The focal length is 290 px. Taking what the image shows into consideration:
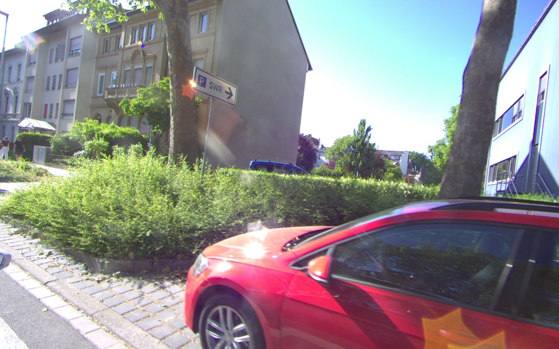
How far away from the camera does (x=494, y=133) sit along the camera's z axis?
3.97 meters

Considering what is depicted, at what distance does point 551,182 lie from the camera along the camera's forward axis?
45.1 feet

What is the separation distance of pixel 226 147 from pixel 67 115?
691 inches

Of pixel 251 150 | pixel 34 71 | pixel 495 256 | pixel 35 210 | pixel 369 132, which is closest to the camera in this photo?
pixel 495 256

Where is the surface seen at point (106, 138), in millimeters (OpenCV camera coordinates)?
(-11495, -2805, 18930)

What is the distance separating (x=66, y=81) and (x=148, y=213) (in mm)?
30513

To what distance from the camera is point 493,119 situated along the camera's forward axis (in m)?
3.93

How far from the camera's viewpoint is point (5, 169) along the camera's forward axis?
1104 cm

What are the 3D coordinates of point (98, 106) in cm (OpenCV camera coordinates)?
(-1586, -631, 2496)

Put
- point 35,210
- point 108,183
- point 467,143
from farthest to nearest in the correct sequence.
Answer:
point 108,183, point 35,210, point 467,143

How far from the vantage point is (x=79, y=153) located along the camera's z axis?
70.1ft

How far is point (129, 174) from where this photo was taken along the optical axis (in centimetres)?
610

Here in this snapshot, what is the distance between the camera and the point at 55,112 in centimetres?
2914

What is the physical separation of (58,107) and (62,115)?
295 cm

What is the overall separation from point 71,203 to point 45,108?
34905 mm

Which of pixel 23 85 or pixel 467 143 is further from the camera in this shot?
pixel 23 85

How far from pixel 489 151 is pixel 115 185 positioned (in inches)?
246

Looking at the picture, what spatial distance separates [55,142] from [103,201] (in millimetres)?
19618

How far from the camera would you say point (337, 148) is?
4268cm

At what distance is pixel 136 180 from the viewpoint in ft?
18.6

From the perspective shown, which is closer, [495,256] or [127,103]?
[495,256]

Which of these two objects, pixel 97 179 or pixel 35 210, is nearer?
pixel 35 210

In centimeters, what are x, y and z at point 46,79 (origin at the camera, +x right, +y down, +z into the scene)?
(-2513, -1064, 3076)
